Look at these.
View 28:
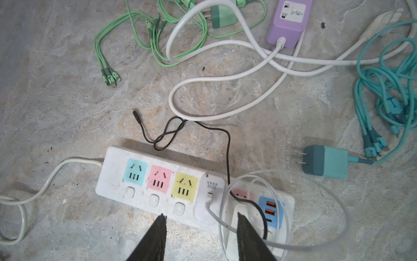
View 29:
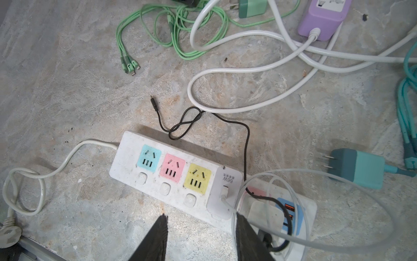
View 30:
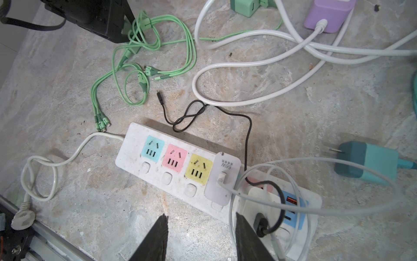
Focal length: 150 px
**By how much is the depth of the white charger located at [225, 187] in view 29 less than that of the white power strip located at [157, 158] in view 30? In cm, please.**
8.0 cm

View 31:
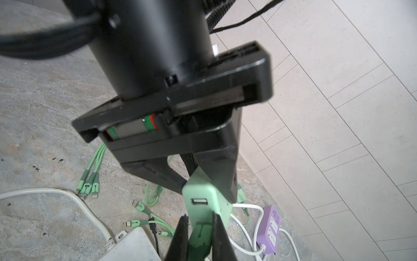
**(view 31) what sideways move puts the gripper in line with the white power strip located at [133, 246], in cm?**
left 9.2 cm

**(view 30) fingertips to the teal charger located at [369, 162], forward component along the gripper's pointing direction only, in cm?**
7.9 cm

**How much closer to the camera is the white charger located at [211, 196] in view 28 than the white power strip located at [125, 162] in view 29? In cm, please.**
7.4 cm

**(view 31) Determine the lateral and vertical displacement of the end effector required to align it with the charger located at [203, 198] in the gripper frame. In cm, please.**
right 0.3 cm and up 1.3 cm

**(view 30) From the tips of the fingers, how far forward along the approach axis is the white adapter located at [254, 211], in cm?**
3.3 cm

